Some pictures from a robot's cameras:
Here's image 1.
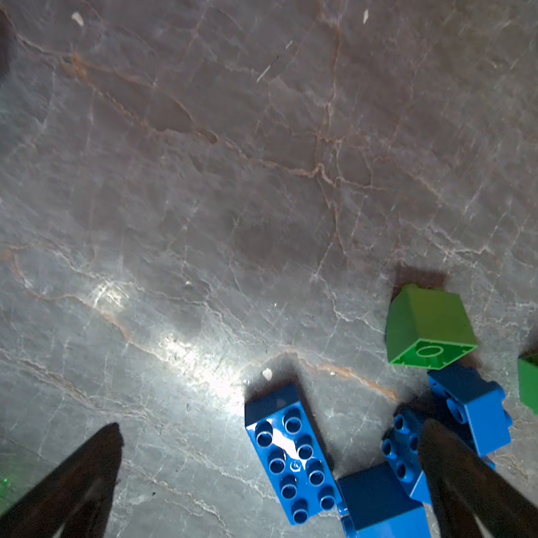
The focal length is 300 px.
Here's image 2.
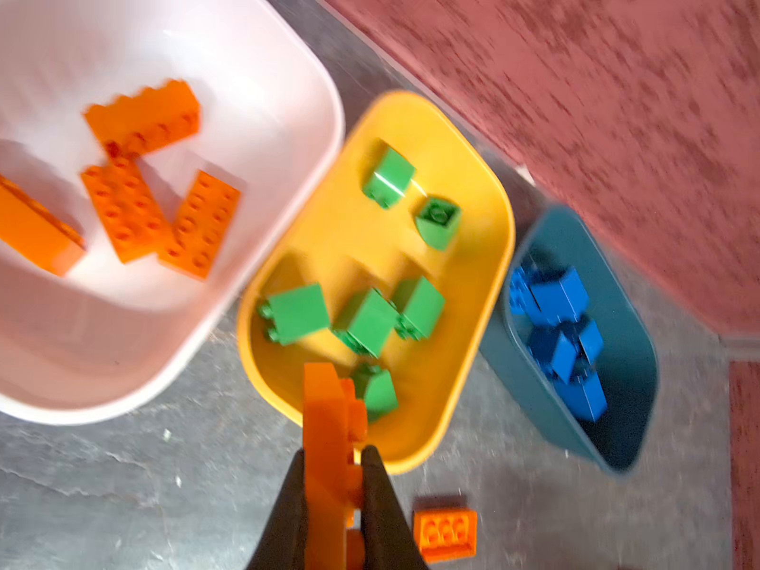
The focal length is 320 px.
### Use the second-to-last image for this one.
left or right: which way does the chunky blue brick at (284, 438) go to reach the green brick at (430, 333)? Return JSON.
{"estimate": "right"}

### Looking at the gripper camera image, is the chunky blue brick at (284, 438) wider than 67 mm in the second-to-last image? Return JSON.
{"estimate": false}

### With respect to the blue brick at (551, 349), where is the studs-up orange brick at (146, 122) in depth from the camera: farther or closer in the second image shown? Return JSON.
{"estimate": "closer"}

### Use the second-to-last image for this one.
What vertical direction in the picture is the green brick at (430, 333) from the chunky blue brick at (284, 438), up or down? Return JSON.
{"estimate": "up"}

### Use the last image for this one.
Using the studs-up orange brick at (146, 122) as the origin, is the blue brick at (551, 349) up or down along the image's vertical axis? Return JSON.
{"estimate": "down"}

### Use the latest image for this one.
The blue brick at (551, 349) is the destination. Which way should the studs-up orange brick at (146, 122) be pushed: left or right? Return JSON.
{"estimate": "right"}

